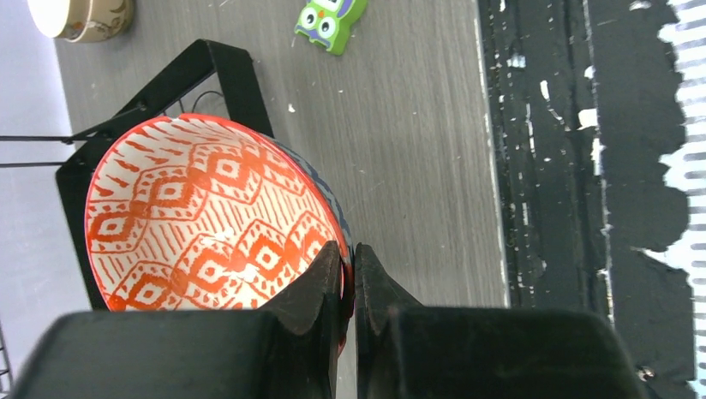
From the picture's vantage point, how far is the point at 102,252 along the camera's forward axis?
157mm

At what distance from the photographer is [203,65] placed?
15.20 inches

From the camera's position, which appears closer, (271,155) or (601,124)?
(271,155)

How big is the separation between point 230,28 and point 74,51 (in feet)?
1.253

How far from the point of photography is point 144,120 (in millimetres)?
465

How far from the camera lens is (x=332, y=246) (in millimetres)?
127

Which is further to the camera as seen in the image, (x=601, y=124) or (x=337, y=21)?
(x=337, y=21)

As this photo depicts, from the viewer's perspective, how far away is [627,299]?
9.74 inches

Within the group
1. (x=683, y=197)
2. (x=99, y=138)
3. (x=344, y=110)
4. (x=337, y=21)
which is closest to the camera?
(x=683, y=197)

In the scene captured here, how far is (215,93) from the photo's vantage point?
418mm

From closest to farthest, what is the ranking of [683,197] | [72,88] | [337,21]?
[683,197] → [337,21] → [72,88]

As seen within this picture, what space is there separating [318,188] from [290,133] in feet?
0.888

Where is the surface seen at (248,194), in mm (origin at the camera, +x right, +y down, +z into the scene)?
(-50, -2, 177)

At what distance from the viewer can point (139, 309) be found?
163mm

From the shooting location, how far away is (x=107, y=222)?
0.156 metres

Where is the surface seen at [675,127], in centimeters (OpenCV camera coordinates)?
(19.6, -4.4, 22.3)

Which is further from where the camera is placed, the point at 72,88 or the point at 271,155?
the point at 72,88

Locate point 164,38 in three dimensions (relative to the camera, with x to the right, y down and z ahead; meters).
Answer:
(-0.244, -0.209, 0.475)

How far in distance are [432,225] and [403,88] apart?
0.119 metres

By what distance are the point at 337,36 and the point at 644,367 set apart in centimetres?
33.9

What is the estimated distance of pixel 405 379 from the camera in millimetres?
30

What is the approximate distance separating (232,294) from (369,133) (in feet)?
0.662

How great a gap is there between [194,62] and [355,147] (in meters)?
0.191
